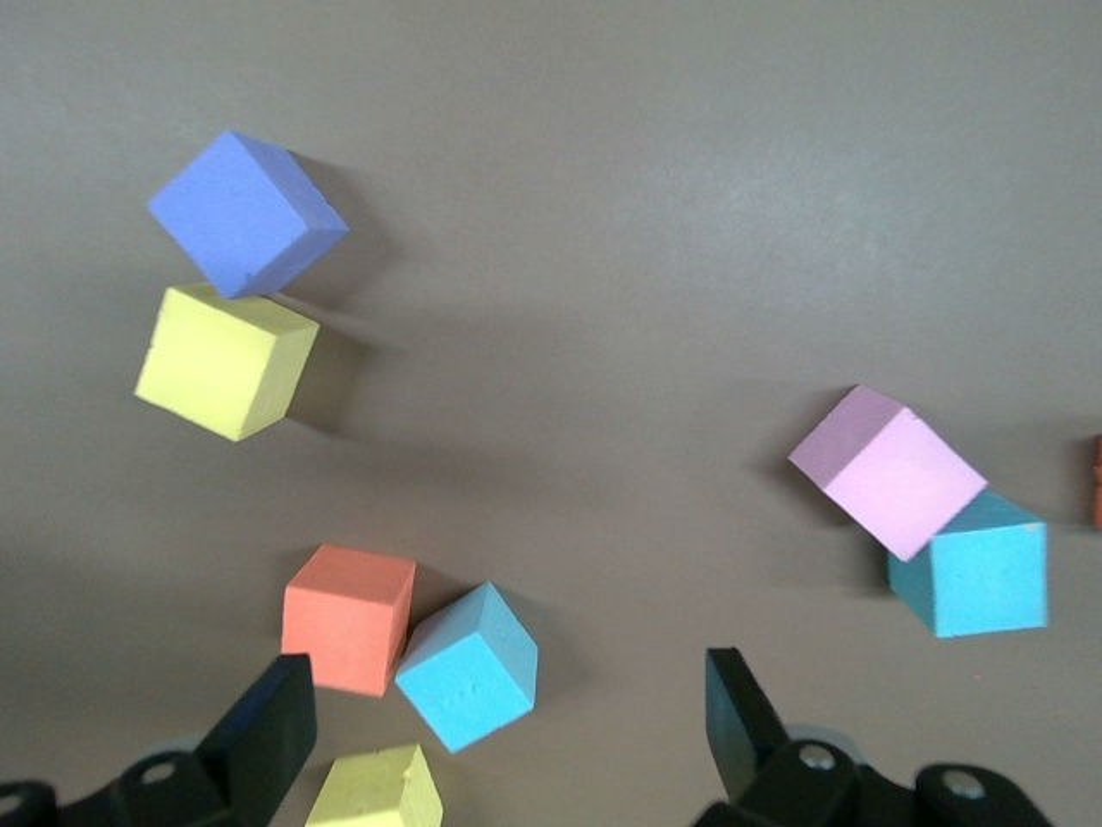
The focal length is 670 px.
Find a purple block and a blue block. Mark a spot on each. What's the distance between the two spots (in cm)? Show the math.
Purple block: at (873, 457), depth: about 34.1 cm
Blue block: at (243, 207), depth: about 32.5 cm
Offset across the image: about 34.0 cm
Depth offset = 34.1 - 32.5 = 1.6 cm
Distance = sqrt(offset across the image^2 + depth offset^2) = sqrt(34.0^2 + 1.6^2) = 34.0 cm
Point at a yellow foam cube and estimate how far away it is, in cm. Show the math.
Location: (228, 357)
Edges: (198, 423), (247, 298)
Apparent size = sqrt((247 - 198)^2 + (423 - 298)^2) = 134 px
True size: about 7.2 cm
Distance from the camera = focal length * true size / apparent size = 670 * 7.2 / 134 = 36.0 cm
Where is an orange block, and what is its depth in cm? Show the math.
Location: (346, 603)
Edges: (331, 686), (358, 550)
Apparent size = sqrt((358 - 331)^2 + (686 - 550)^2) = 139 px
True size: about 8.0 cm
Distance from the camera = focal length * true size / apparent size = 670 * 8.0 / 139 = 38.6 cm
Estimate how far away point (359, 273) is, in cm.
38.8
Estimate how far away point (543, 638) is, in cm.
43.6
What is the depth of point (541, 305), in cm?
38.8
